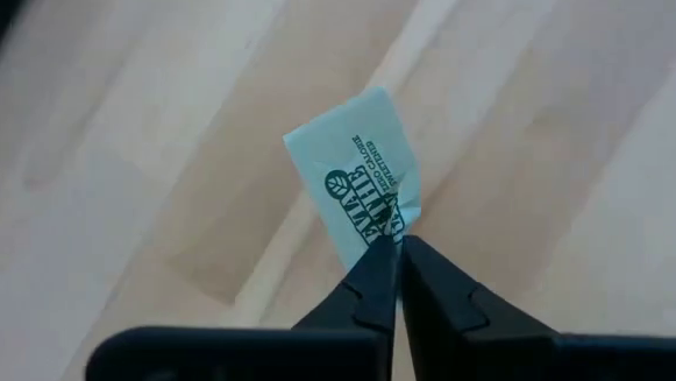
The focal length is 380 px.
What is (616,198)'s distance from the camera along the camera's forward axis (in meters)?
0.135

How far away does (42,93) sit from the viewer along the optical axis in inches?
6.22

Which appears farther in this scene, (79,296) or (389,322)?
(79,296)

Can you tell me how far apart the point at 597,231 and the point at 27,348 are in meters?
0.230

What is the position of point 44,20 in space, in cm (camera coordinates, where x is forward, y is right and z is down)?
(15.8, -12.1, -7.0)

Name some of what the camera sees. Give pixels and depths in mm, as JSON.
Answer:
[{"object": "packet", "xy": [364, 190], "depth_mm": 116}]

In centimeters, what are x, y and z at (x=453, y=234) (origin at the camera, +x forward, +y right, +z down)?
(14.1, 4.4, 1.7)

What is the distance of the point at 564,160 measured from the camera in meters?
0.137

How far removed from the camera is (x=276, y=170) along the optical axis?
14.8 centimetres

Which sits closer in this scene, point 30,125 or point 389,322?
point 389,322

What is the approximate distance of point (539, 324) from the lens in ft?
0.197

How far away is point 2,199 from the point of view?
6.28 inches

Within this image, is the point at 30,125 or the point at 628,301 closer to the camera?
the point at 628,301

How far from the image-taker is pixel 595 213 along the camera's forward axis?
0.445 feet

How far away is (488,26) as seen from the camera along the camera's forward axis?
140 mm

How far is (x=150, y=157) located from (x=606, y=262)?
180 millimetres

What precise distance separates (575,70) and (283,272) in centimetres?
13.4

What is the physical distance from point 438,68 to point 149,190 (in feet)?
0.405
